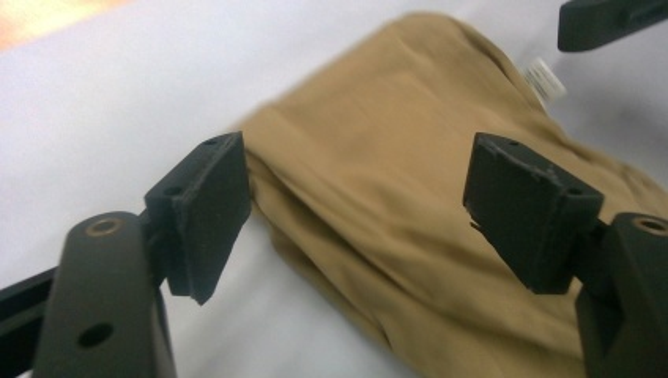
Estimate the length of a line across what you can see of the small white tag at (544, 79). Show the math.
Physical span ≈ 1.6 cm
Endpoints: (531, 89), (553, 74)
Span in pixels = sqrt((553 - 531)^2 + (89 - 74)^2) = 27 px
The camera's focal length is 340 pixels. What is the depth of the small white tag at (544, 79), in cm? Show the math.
Distance = focal length * physical span / span in pixels = 340 * 1.6 / 27 = 20.1 cm
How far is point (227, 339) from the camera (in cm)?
13.4
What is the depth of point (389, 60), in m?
0.203
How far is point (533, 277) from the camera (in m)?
0.080
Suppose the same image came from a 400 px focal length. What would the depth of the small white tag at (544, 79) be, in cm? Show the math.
Distance = focal length * physical span / span in pixels = 400 * 1.6 / 27 = 23.7 cm
